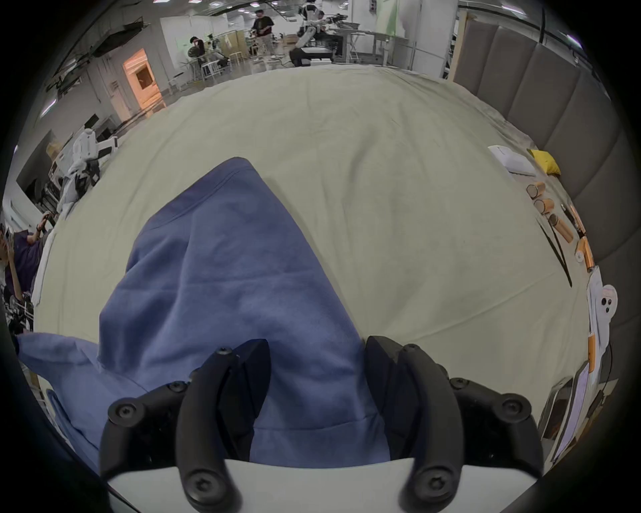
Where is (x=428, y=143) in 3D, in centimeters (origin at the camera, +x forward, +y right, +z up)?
(17.3, 12.6, 13.3)

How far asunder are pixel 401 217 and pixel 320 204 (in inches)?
2.39

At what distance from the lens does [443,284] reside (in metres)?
0.109

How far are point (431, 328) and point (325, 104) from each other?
11.64 inches

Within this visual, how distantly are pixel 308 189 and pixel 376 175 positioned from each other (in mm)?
59

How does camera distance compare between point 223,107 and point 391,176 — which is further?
point 223,107

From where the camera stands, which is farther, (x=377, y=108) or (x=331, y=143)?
(x=377, y=108)

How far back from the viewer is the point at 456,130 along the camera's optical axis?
0.634 feet

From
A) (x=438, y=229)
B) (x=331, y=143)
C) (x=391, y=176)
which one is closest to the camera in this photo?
(x=438, y=229)

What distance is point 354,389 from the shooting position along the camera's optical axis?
0.122 m

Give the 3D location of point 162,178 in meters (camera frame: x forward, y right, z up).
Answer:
(0.171, -0.199, 0.099)

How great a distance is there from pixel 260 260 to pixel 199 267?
0.231ft

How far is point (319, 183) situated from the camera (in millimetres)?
146

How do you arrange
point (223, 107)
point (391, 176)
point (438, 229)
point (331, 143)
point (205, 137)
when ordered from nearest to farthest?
point (438, 229)
point (391, 176)
point (331, 143)
point (205, 137)
point (223, 107)

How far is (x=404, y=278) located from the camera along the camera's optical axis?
4.42 inches

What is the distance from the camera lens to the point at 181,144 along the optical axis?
206mm

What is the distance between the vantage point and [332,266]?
0.400ft

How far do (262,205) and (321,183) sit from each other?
7.3 cm

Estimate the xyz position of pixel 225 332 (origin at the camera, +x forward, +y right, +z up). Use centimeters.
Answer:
(15.2, -8.8, -6.9)

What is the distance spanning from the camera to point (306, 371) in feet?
0.436

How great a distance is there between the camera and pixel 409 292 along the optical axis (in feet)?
0.356

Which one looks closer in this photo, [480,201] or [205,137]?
[480,201]

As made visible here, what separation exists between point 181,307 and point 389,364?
0.197 m
